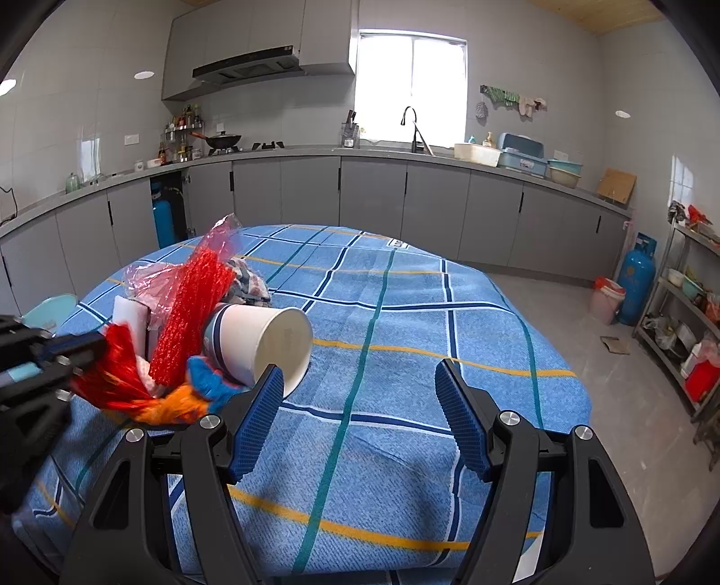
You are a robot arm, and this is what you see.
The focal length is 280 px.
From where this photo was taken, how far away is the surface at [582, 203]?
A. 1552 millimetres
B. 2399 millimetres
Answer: A. 1552 millimetres
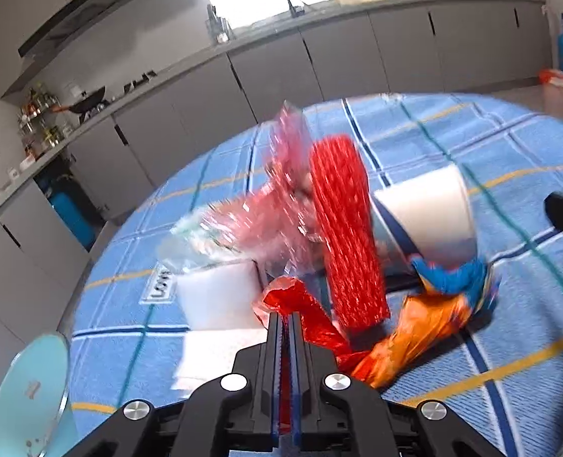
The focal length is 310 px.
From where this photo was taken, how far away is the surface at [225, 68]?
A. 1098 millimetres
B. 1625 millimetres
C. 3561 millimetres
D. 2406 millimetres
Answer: B. 1625 millimetres
